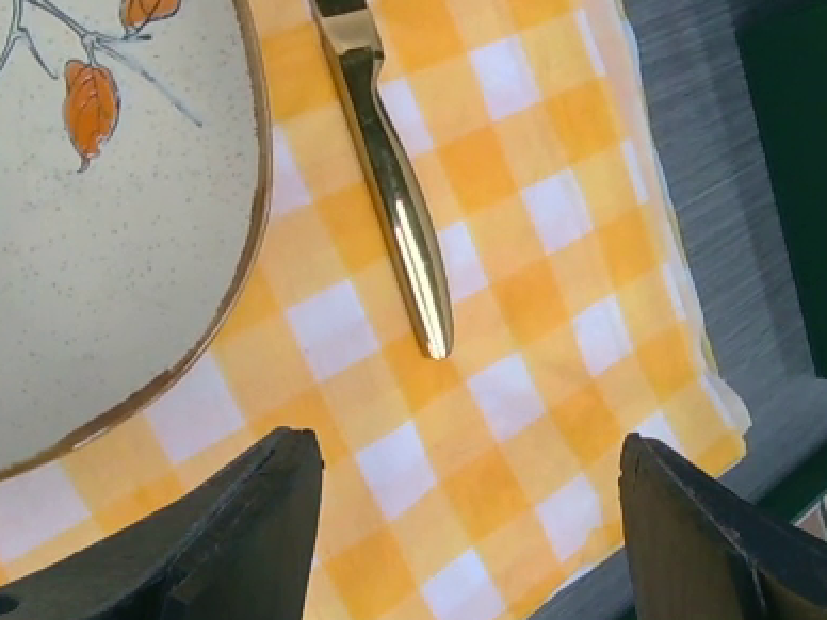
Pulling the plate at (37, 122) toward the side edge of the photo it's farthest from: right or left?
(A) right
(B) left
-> (A) right
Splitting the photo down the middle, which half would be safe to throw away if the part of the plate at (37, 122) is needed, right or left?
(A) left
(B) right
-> (B) right
